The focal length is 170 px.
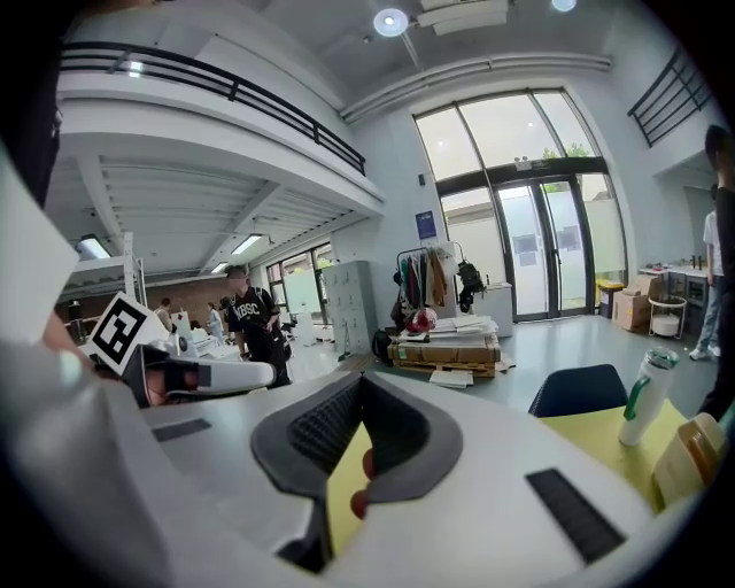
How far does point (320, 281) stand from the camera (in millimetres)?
4670

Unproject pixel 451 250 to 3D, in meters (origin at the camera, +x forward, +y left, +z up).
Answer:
(2.415, -1.303, 0.580)

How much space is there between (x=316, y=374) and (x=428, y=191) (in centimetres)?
369.5

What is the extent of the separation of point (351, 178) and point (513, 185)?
2724 millimetres

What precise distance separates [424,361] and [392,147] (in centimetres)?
375.5

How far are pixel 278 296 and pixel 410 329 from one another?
4.83m

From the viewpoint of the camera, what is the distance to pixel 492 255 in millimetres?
2562

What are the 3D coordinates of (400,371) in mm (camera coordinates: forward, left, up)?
(2025, -440, -1022)

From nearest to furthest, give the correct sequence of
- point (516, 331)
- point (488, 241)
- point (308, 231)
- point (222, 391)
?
point (222, 391)
point (516, 331)
point (488, 241)
point (308, 231)

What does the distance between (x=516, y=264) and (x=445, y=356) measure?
83.59 inches

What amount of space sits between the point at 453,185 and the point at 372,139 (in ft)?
6.41

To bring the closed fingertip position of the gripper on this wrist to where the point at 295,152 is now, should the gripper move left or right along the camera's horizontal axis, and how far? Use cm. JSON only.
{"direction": "left", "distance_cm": 73.2}

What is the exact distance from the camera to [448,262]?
2414 millimetres

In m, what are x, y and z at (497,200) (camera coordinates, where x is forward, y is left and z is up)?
(2.344, -2.263, 1.520)

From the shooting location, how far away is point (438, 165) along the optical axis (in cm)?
272.3

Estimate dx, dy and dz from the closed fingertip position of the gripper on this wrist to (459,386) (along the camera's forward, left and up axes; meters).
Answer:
(1.352, -0.943, -0.902)

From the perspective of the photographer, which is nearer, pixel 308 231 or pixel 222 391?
pixel 222 391

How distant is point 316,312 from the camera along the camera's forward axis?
4.88 meters

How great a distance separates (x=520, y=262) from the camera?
2.33 meters

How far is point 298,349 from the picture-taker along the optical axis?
4082 millimetres

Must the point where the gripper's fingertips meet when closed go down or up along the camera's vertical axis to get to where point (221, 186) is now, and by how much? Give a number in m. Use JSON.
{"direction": "up", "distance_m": 1.343}

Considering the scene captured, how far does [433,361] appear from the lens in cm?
183.4

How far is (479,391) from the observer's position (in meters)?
1.33

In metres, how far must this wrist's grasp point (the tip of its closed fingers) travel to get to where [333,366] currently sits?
3.21

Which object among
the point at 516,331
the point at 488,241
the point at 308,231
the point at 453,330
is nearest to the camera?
the point at 453,330

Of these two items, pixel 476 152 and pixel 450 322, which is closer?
pixel 450 322
